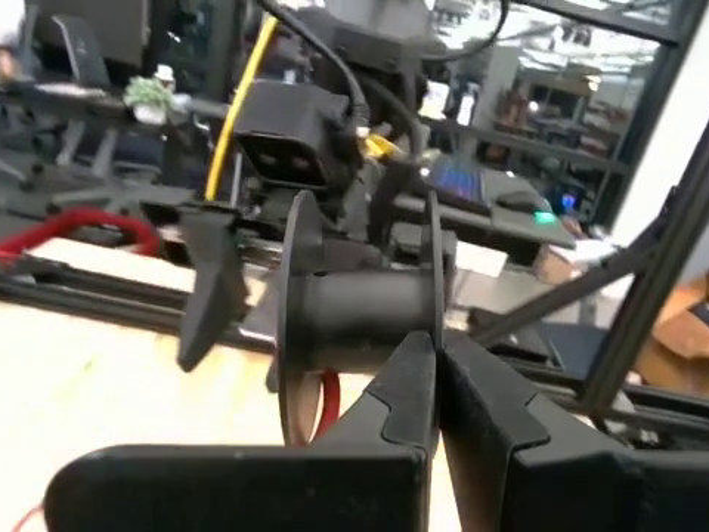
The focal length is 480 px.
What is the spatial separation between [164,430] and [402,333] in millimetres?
393

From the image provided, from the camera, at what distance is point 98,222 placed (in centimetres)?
245.5

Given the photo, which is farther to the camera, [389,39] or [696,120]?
[696,120]

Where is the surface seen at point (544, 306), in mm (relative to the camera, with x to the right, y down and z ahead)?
(217, 47, 534)

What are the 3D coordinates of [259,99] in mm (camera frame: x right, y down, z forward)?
(-46, -80, 235)

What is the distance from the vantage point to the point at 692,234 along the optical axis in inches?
18.75

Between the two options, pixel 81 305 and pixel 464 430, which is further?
pixel 81 305

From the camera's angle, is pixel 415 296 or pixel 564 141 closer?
pixel 415 296

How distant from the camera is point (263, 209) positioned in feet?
0.885

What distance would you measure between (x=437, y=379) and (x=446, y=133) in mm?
3476

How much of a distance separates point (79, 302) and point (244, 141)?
17.28 inches

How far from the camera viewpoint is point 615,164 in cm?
332.0

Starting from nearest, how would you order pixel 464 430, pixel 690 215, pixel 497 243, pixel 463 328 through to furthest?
pixel 464 430 < pixel 690 215 < pixel 463 328 < pixel 497 243

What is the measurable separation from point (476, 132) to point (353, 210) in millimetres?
3325

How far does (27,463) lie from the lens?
0.379 meters

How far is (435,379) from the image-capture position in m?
0.080

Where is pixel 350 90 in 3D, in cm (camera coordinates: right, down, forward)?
(-0.2, -9.4, 25.7)

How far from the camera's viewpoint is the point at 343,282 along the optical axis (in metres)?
0.121

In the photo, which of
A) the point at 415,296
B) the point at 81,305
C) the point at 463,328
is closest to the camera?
the point at 415,296

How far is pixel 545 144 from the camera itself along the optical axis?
11.248 feet

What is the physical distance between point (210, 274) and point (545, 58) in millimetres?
3641

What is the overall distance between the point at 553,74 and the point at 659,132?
2.668ft

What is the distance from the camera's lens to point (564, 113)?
3372 mm
